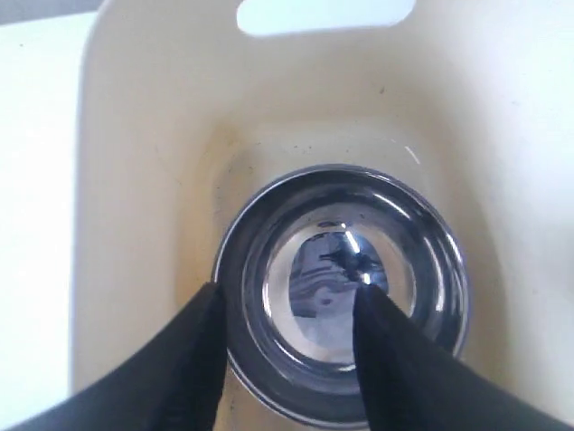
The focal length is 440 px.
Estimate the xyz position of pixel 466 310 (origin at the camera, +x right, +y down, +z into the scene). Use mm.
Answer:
(79, 42, 200)

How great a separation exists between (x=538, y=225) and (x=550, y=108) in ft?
0.16

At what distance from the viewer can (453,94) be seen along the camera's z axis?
227 mm

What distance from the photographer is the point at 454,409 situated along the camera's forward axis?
66 mm

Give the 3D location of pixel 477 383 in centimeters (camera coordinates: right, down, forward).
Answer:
(3.1, 2.7, 7.5)

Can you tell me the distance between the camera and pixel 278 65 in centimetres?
22.1

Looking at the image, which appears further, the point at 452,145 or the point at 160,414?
the point at 452,145

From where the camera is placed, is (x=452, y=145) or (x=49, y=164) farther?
(x=49, y=164)

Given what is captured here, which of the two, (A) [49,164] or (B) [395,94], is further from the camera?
(A) [49,164]

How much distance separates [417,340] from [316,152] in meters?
0.21

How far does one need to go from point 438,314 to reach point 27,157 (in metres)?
0.27

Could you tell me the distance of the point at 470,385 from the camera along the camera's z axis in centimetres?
7.4

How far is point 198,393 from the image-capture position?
90 mm

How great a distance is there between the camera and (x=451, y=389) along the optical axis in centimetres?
7.2

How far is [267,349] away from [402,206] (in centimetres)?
9.4

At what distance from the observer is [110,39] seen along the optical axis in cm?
14.9

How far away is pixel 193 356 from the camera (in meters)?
0.09

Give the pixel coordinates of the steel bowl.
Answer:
[422,272]
